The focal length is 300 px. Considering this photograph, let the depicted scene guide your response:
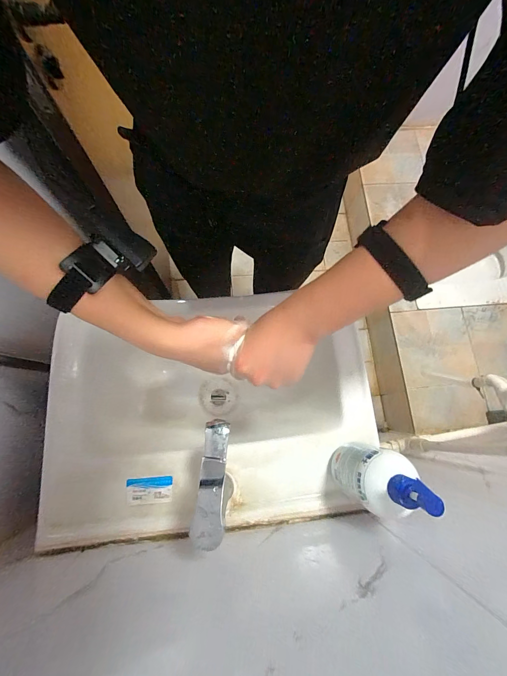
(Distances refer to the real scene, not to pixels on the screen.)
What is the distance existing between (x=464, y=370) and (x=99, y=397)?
3.964 feet

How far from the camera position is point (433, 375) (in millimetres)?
1101

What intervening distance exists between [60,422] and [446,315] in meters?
1.287

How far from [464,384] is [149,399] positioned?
110.9 cm

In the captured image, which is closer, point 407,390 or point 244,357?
point 244,357

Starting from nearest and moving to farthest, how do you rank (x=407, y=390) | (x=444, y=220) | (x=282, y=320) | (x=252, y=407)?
(x=444, y=220)
(x=282, y=320)
(x=252, y=407)
(x=407, y=390)

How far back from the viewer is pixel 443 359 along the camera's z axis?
111.0 cm

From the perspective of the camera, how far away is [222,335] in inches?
13.18

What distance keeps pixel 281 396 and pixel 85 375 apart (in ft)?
1.100

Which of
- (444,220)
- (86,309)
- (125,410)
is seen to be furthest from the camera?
(125,410)

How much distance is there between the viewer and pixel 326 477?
0.442 m

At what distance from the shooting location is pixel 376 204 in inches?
50.25

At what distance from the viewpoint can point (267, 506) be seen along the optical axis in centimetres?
42.5

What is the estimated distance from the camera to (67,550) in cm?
38.5

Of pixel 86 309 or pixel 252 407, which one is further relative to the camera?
pixel 252 407

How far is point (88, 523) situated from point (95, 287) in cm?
34.4

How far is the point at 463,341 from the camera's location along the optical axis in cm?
112.3

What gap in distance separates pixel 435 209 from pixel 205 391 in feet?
1.543

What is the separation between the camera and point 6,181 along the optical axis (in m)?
0.236

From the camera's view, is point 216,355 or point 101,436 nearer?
point 216,355

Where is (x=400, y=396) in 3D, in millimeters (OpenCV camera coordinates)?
(546, 216, 1095)

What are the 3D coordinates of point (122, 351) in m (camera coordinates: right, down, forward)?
(-0.231, 0.023, 0.522)

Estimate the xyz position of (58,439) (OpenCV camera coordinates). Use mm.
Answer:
(-282, 146, 427)
